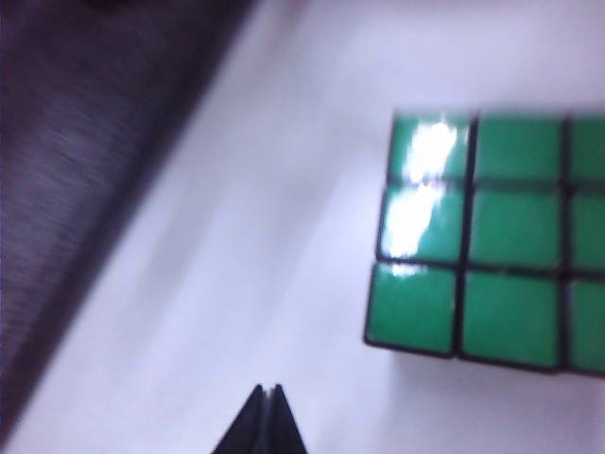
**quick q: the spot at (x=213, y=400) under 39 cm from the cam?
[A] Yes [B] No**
[A]

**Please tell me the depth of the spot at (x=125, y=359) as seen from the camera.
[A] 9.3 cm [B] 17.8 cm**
[B]

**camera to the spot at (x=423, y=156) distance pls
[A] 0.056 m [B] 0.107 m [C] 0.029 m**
[B]

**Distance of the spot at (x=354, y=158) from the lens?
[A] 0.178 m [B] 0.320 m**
[A]

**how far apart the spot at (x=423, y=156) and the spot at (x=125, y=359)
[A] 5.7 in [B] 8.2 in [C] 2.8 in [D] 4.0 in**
[A]

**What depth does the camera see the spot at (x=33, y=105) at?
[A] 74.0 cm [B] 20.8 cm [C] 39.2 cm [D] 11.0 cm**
[B]

